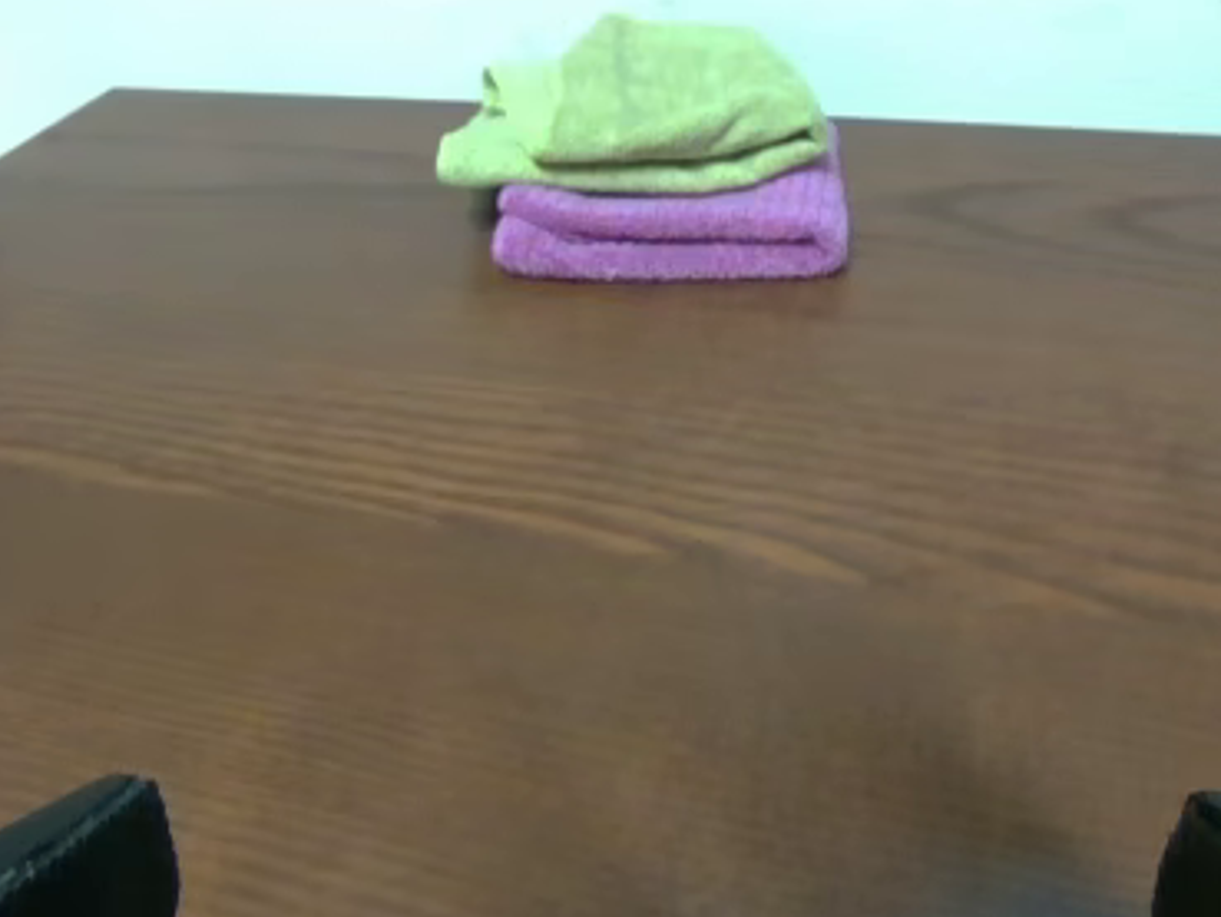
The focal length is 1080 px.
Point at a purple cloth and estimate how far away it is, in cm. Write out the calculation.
Pixel: (762, 230)
Endpoints: (494, 250), (845, 211)
Span in the image = sqrt((845 - 494)**2 + (250 - 211)**2) = 353 px
Physical span ~ 15.3 cm
Depth = focal length * physical span / span in the image = 1080 * 15.3 / 353 = 46.8 cm
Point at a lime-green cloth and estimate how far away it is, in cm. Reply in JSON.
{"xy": [673, 107], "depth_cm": 47.6}
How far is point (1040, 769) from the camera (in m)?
0.274
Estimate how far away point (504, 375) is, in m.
0.425
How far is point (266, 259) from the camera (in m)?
0.511
